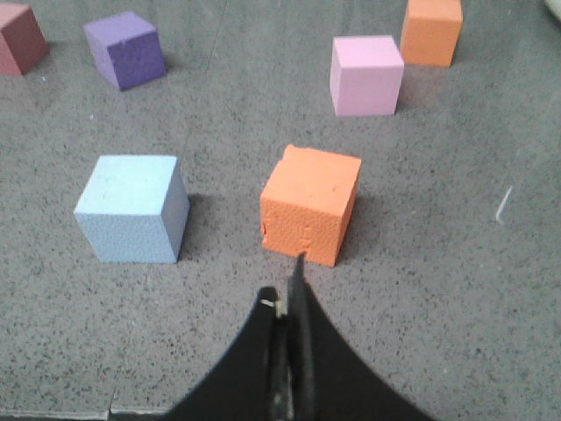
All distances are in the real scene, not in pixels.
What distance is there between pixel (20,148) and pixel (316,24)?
roughly 40.5cm

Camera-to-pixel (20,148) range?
roughly 42.9cm

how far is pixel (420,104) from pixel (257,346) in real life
roughly 44.0cm

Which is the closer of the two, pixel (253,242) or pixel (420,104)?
pixel (253,242)

